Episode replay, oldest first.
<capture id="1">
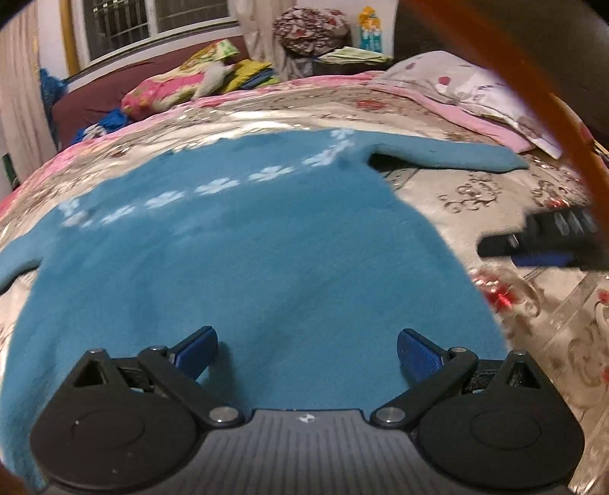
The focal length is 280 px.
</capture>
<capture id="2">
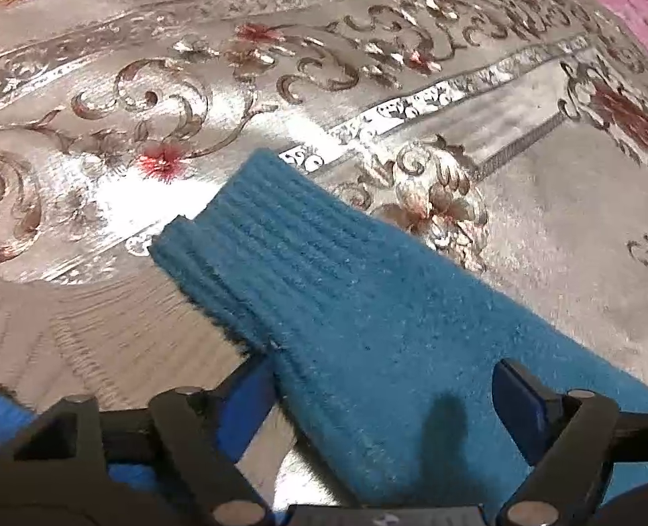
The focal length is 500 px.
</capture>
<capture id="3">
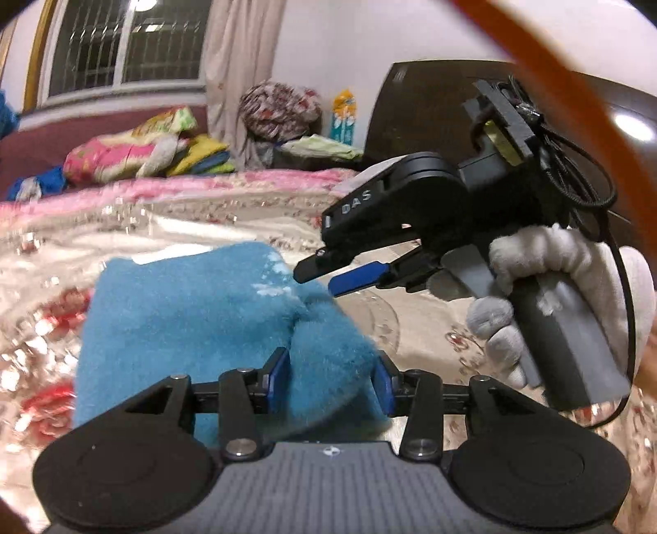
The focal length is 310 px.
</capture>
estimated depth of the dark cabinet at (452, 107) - 98.5 centimeters
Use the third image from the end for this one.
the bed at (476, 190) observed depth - 31.0 centimeters
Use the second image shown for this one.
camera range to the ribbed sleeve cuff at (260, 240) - 18.1 centimeters
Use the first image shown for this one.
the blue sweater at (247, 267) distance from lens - 21.3 centimeters
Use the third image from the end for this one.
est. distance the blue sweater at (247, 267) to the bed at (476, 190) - 29.6 centimeters
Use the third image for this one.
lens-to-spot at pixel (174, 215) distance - 58.8 centimeters
